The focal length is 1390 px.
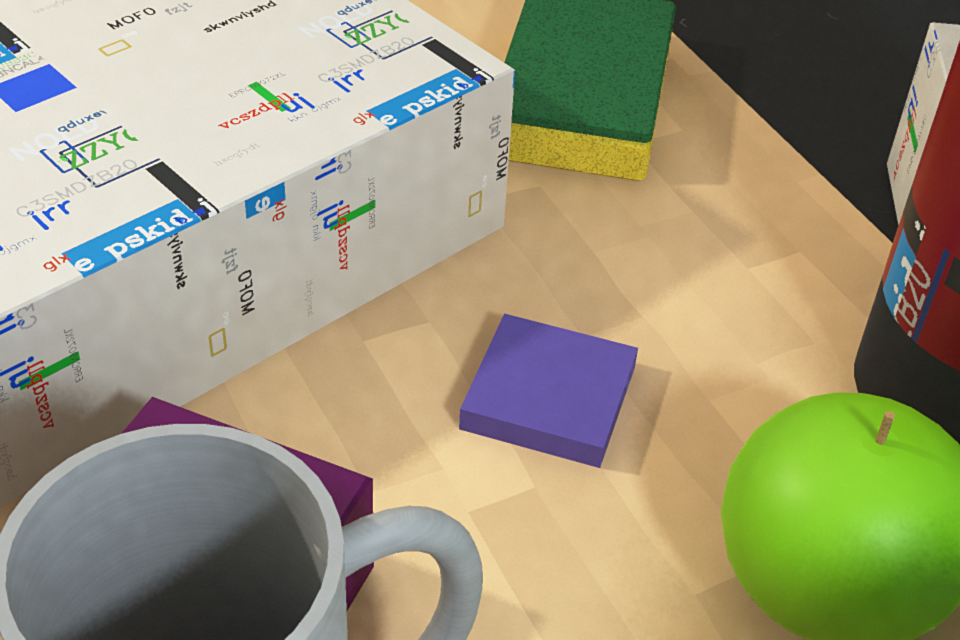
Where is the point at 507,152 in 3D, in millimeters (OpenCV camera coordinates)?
(10, -59, 492)

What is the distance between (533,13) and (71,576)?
0.349 meters

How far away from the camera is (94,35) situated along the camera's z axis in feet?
1.546

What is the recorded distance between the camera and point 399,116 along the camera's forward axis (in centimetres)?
44.5

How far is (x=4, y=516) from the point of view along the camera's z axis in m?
0.412

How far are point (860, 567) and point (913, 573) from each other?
0.044 ft

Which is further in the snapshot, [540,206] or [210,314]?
[540,206]

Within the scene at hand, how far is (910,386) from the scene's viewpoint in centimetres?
43.4

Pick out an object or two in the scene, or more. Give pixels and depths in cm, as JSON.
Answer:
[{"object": "sponge", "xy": [588, 83], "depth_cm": 54.4}]

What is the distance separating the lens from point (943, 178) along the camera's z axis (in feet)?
1.291

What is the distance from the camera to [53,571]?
0.296 m

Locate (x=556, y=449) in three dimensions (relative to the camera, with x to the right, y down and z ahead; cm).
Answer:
(2.4, 4.1, 43.6)

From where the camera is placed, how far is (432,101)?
452mm

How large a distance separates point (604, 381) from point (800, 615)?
11.2 centimetres

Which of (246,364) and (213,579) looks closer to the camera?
(213,579)

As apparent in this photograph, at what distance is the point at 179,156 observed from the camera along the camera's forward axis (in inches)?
16.75

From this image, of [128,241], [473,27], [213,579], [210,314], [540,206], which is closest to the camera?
[213,579]

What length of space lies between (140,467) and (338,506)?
0.078 metres
